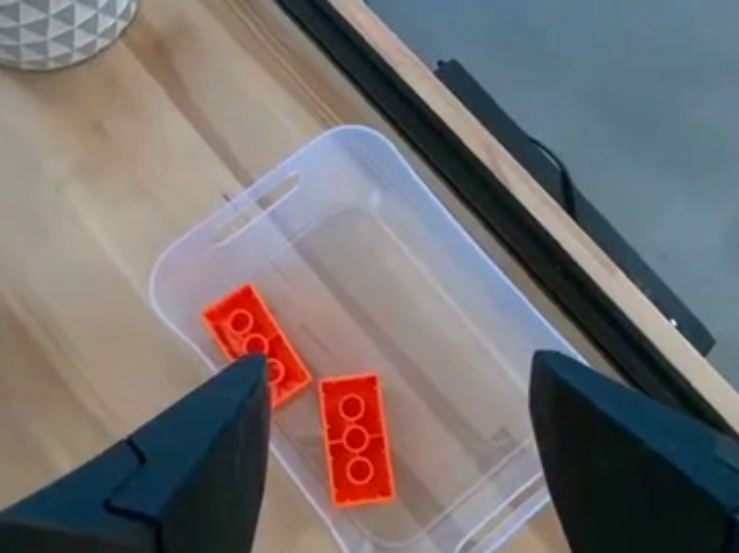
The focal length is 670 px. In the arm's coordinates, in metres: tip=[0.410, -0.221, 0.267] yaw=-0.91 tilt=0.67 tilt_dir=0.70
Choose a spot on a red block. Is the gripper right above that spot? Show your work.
Red block: at (357, 447)
Spot straight below the gripper: (376, 445)
Offset right in the picture ≈ -0.010 m
Offset up in the picture ≈ -0.001 m
Picture right, in the arm's axes = (cos(yaw), sin(yaw)) = (cos(-0.91), sin(-0.91)) = (0.614, -0.790)
Picture up, in the arm's axes = (-sin(yaw), cos(yaw)) = (0.790, 0.614)
Move = offset right × picture right + offset up × picture up = -0.010 × (0.614, -0.790) + (-0.001) × (0.790, 0.614) = (-0.007, 0.007) m
New position = tip + move = (0.410, -0.221) + (-0.007, 0.007) = (0.403, -0.214) m
Distance to move = √((-0.007)² + 0.007²) = 0.010 m
Lined up (within 0.02 m)? 0.010 < 0.02, so yes
